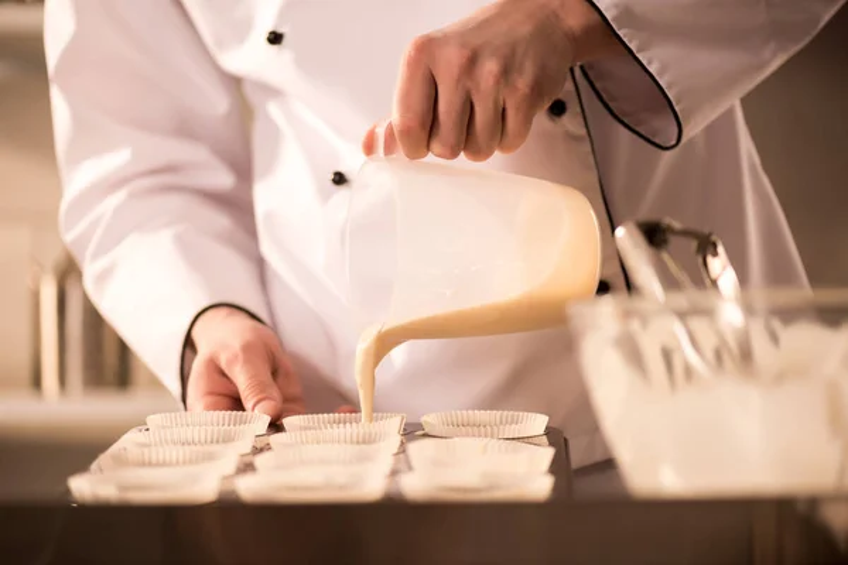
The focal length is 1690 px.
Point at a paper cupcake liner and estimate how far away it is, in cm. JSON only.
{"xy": [475, 492], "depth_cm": 77.5}
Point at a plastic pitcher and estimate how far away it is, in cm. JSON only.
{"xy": [465, 249], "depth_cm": 99.8}
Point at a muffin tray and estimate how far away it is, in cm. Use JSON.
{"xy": [397, 469], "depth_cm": 88.5}
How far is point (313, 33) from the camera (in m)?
1.223
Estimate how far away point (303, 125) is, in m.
1.280
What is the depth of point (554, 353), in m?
1.186
